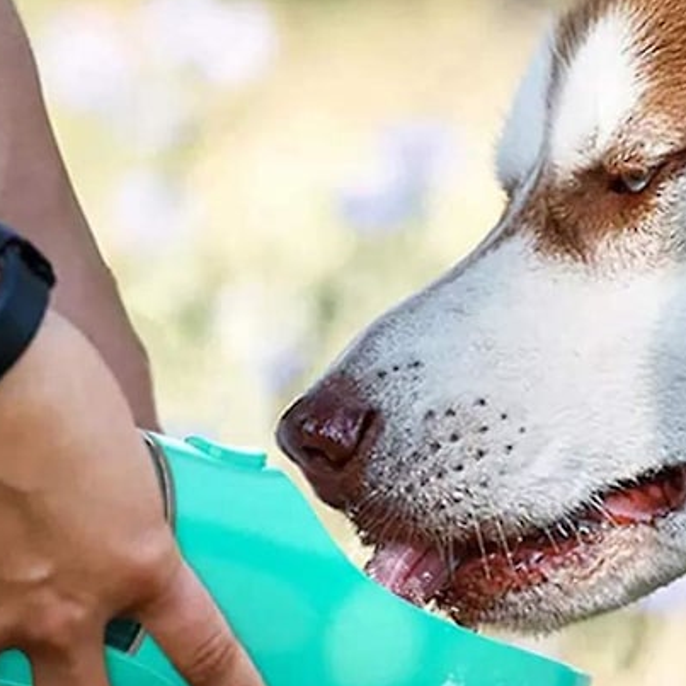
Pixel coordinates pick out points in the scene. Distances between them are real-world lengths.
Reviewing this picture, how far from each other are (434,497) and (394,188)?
6.16 feet

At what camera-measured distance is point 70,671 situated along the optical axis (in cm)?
153

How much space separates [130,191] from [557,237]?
1.94 meters

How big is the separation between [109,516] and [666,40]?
77cm

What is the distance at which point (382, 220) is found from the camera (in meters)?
3.78

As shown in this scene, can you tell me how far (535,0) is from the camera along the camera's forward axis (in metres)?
3.86

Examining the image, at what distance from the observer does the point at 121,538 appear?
1.49 meters

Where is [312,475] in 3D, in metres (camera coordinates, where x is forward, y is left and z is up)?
(2.04, 0.03, -0.11)

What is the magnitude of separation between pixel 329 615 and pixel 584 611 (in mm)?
361

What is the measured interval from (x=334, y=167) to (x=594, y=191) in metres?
1.89

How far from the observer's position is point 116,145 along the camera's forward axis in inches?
155

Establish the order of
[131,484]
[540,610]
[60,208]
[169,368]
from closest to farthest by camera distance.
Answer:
[131,484], [540,610], [60,208], [169,368]

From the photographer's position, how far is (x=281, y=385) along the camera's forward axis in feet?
12.0

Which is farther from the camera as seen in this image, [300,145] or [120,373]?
[300,145]

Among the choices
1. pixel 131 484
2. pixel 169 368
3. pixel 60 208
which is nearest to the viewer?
pixel 131 484

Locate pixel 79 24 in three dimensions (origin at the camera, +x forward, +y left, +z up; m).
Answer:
(4.00, 0.44, 0.53)

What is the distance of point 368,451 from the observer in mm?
1983

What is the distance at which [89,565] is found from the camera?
1.48m

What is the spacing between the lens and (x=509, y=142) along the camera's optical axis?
7.24ft

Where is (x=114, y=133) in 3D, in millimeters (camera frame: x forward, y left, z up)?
(3943, 373, 342)

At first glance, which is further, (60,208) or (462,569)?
(60,208)

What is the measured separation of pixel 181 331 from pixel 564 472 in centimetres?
190

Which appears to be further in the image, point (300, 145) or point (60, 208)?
point (300, 145)
